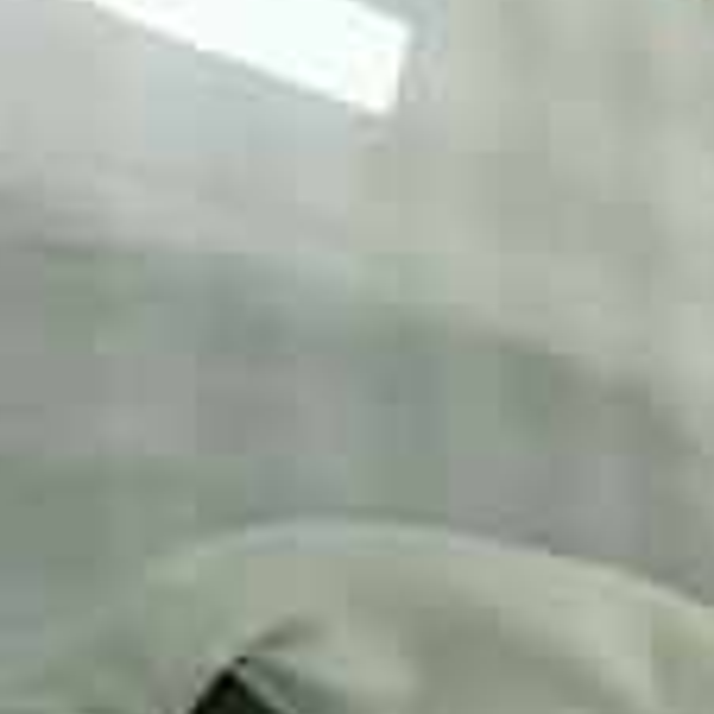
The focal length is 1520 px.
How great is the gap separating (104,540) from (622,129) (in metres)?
0.363

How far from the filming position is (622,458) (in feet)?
2.175

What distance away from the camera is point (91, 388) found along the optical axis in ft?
1.567

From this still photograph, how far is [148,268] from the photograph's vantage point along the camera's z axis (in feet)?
1.666

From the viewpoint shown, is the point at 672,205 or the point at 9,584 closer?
the point at 9,584

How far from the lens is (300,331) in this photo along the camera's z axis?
548 mm

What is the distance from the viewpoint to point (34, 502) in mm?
451

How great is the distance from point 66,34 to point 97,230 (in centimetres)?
6.9

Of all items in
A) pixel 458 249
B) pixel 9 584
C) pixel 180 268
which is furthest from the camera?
pixel 458 249

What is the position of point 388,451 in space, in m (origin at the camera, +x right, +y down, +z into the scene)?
(0.012, 0.035, 0.564)

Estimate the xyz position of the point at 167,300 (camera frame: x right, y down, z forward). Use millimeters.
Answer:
(-63, -19, 510)

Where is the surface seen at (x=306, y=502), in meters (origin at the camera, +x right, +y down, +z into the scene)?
(-0.017, 0.051, 0.529)

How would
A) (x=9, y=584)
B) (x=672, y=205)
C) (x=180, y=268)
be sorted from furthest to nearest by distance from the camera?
(x=672, y=205) > (x=180, y=268) > (x=9, y=584)

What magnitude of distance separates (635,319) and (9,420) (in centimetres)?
33.5

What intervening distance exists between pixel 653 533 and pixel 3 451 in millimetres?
323

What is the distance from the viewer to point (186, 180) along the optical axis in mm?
531

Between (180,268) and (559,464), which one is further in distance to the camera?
(559,464)

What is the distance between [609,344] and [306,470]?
0.650ft

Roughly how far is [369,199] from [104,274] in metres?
0.136

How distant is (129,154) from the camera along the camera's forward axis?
20.31 inches

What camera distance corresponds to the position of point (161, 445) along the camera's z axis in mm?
491

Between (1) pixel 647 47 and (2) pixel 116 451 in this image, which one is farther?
(1) pixel 647 47

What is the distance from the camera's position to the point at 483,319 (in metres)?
0.623
